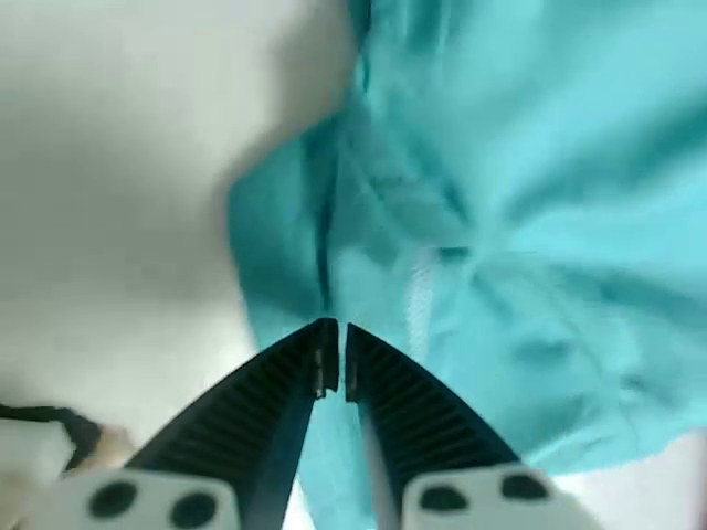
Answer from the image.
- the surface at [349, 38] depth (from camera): 11.9 centimetres
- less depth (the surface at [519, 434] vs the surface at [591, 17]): the surface at [591, 17]
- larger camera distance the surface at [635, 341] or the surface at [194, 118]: the surface at [635, 341]
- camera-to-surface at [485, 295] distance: 14.2 centimetres
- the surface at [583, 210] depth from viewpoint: 13.8 centimetres
